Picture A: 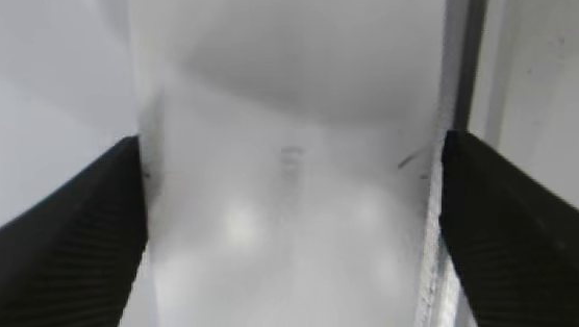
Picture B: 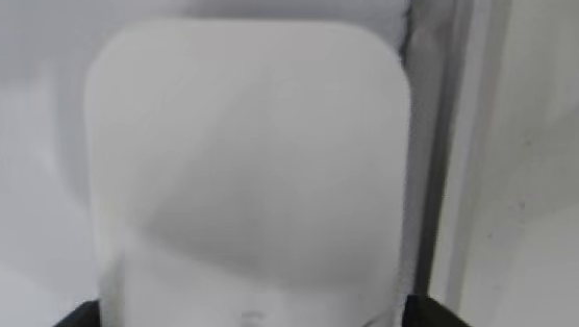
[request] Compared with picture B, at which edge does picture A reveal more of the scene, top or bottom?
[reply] bottom
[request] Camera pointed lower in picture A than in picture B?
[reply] yes
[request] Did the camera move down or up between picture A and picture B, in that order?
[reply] up
